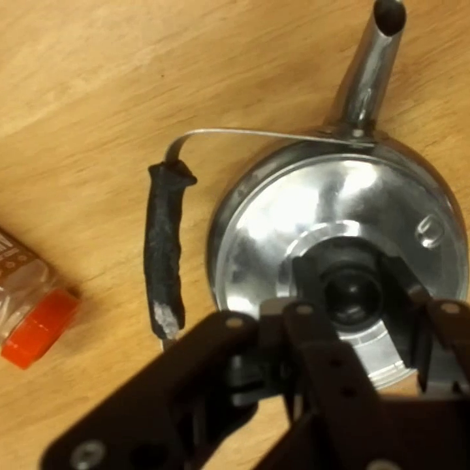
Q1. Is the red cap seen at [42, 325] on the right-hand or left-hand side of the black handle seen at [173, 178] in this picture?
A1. Left.

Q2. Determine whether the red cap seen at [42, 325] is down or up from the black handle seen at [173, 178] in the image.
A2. Down.

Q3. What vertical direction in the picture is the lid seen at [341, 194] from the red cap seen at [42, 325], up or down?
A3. Up.

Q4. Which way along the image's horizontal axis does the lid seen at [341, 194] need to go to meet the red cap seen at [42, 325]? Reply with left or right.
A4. Left.

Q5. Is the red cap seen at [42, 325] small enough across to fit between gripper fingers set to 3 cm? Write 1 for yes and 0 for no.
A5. 1

